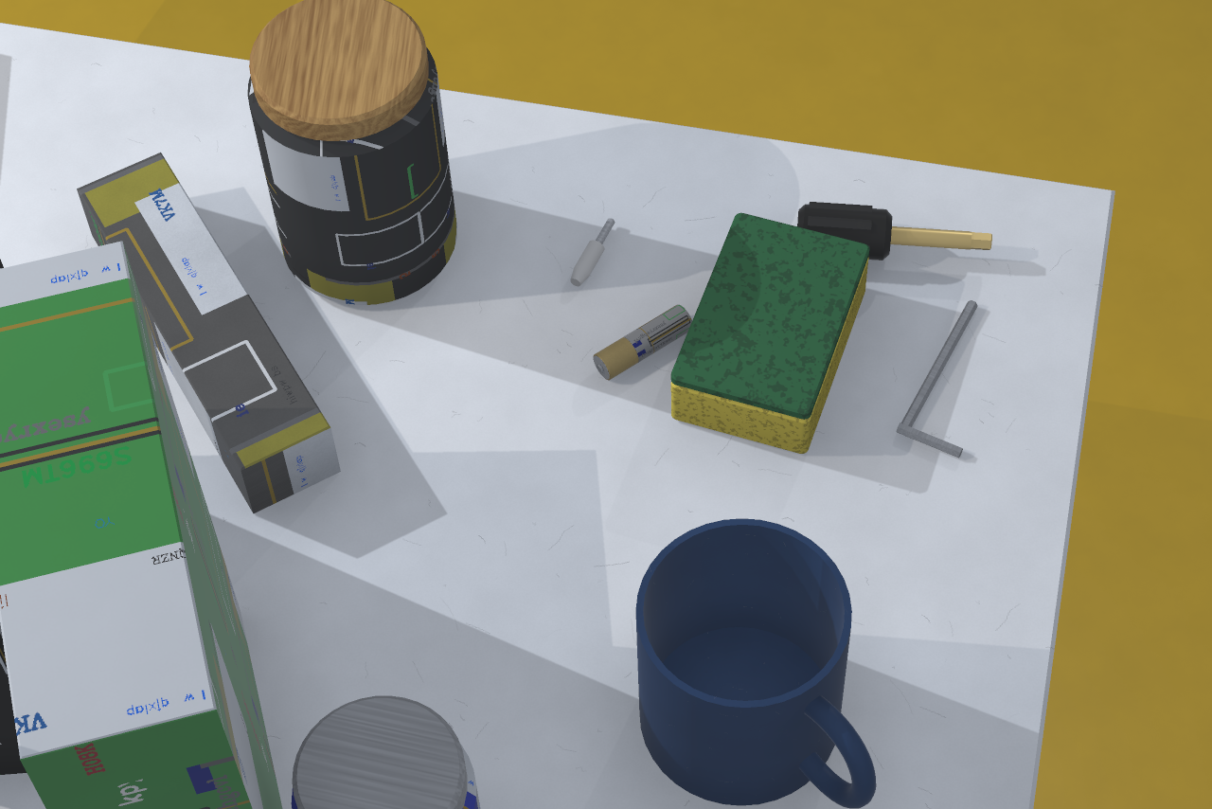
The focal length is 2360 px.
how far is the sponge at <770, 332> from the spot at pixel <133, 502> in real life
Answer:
Approx. 0.401m
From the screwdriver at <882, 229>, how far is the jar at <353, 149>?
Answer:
Approx. 0.264m
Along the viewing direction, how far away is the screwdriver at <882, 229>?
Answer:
Approx. 1.146m
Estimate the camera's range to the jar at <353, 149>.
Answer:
Approx. 1.060m
